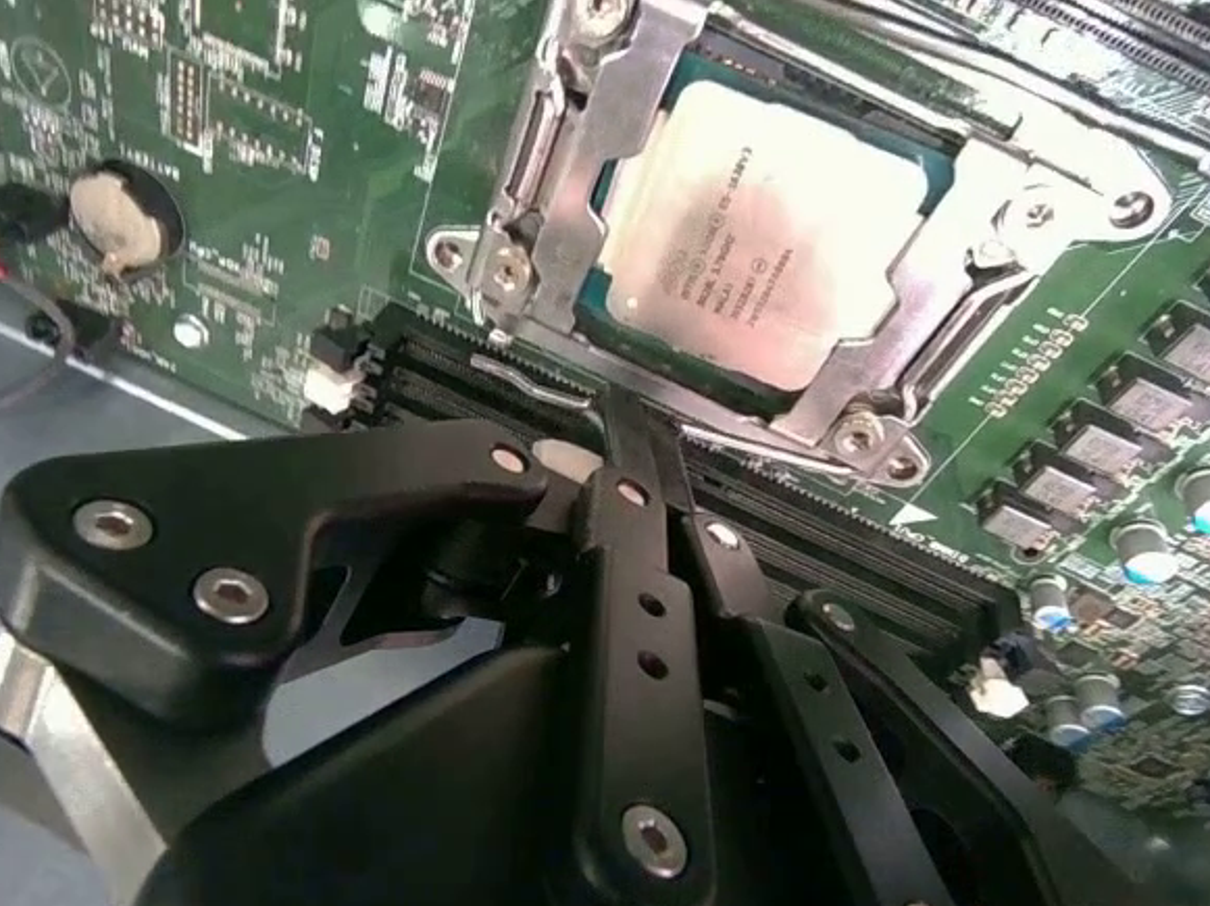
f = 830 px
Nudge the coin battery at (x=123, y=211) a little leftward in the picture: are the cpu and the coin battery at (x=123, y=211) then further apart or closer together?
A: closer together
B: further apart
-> B
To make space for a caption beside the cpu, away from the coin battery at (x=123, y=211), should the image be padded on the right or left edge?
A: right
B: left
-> A
